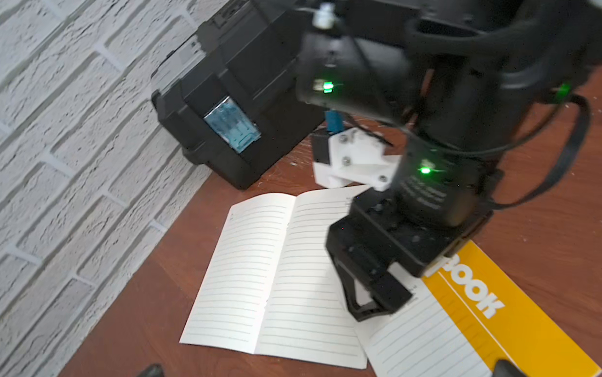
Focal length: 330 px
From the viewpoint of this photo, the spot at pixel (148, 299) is 0.554 meters away.
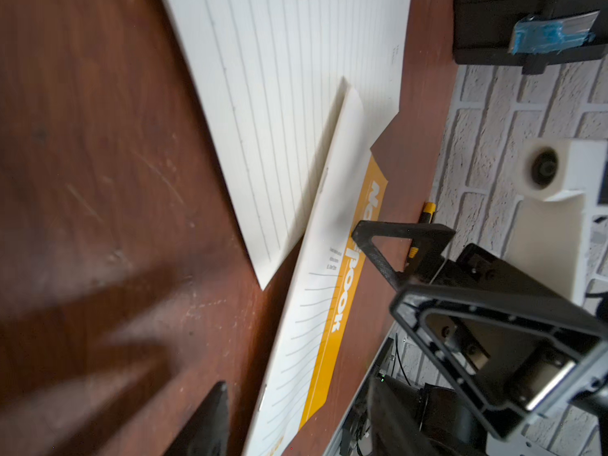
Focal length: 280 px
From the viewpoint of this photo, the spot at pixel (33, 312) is 0.059 meters away.
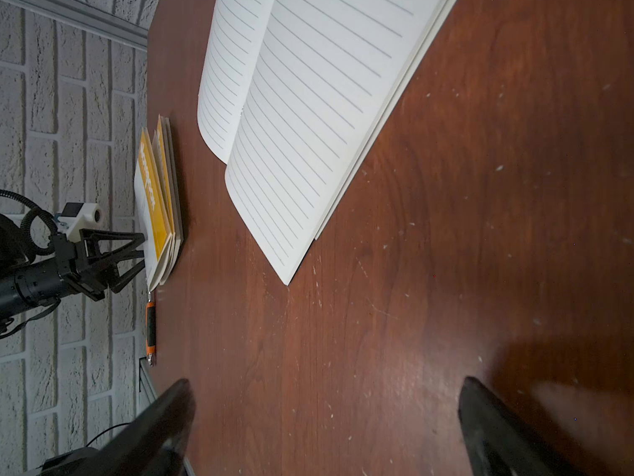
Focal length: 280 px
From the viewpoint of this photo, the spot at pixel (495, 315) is 0.093 meters away.
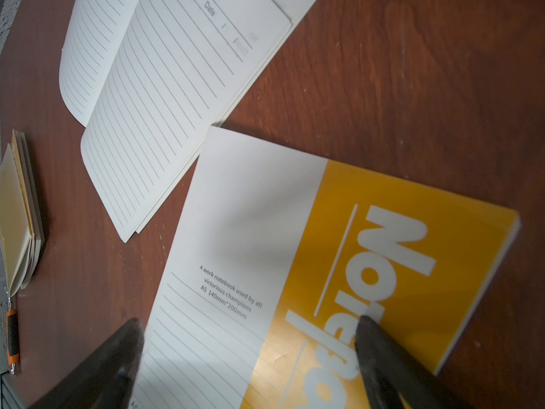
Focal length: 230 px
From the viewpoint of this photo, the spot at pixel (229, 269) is 0.136 meters away.
